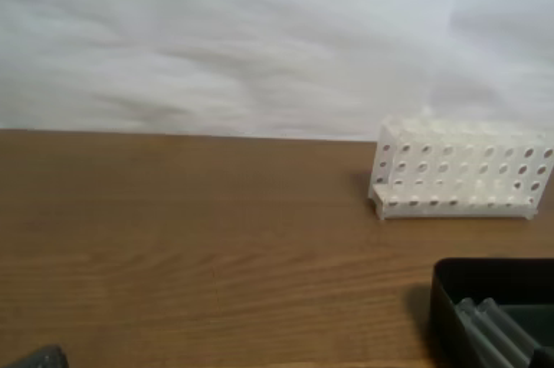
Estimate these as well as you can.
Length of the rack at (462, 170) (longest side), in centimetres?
19.0 centimetres
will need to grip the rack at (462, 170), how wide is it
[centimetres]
9.9 centimetres
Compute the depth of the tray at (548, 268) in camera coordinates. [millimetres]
367 millimetres
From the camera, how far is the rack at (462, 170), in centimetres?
47.3 centimetres
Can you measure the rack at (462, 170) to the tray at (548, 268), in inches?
5.5 inches
